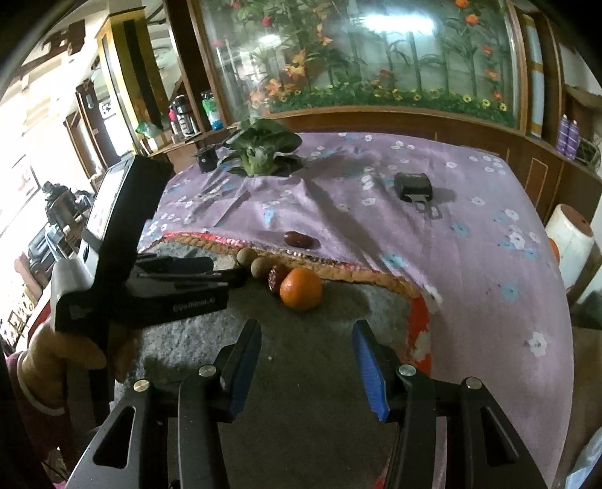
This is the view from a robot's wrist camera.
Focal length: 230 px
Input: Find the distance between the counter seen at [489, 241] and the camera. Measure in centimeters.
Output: 20.1 centimetres
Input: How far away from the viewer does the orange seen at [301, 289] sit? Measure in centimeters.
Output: 17.4 centimetres
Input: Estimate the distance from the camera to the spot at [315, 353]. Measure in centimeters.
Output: 16.4 centimetres
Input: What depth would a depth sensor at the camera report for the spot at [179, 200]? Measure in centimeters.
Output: 44.8 centimetres
